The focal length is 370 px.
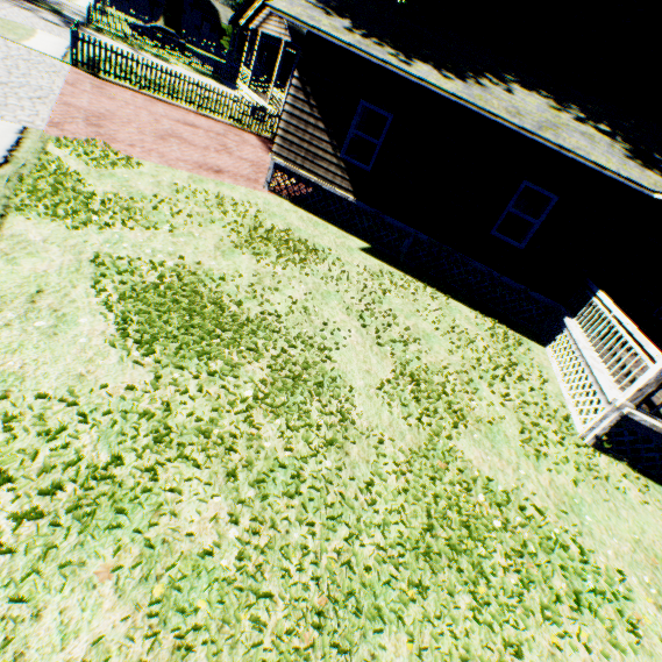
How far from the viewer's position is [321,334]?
6606mm

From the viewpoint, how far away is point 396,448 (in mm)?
5129

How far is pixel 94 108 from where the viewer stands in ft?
40.1

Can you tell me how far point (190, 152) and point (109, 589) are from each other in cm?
1269

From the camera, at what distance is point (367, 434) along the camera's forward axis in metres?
5.14

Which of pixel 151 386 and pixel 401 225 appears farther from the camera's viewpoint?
pixel 401 225

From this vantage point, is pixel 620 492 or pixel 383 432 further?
pixel 620 492

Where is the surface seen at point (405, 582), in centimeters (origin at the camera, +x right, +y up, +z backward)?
(75, -249, -370)

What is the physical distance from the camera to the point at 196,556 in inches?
126

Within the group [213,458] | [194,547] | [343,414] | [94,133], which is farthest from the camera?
[94,133]

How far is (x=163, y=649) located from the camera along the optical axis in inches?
106

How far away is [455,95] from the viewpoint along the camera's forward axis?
852 cm

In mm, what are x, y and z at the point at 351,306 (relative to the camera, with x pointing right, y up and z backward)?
(465, 533, -8040)

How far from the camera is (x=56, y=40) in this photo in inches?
722

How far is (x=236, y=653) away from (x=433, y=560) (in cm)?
214

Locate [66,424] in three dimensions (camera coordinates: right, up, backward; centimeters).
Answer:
(-256, -90, -370)

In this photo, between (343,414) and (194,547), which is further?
(343,414)

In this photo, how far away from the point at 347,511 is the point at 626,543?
4479 millimetres

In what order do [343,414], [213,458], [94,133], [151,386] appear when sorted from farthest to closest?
[94,133] > [343,414] > [151,386] > [213,458]

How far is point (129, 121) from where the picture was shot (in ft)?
41.3

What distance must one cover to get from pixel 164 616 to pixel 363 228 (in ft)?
39.9

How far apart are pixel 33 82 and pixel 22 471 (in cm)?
1412

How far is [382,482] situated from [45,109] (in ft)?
42.4
